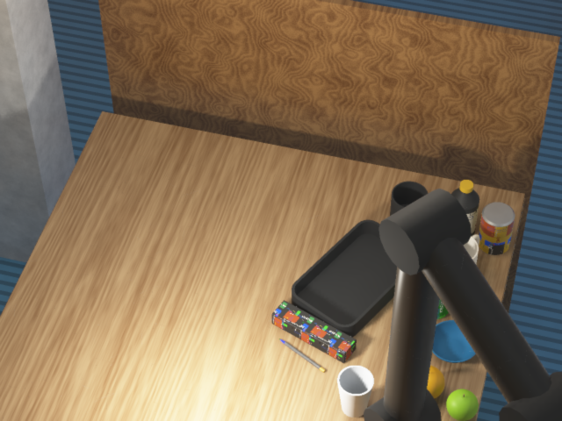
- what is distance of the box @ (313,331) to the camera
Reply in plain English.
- I'd say 3.13 m.
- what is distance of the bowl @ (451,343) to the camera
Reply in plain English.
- I'd say 3.14 m.
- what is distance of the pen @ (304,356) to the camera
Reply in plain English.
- I'd say 3.12 m.
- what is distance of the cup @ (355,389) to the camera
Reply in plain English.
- I'd say 3.04 m.
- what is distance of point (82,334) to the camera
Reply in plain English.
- I'd say 3.17 m.
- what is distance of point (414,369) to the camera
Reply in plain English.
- I'd say 2.63 m.
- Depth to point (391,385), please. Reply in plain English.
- Estimated at 2.70 m.
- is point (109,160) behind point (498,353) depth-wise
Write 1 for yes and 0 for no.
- 1
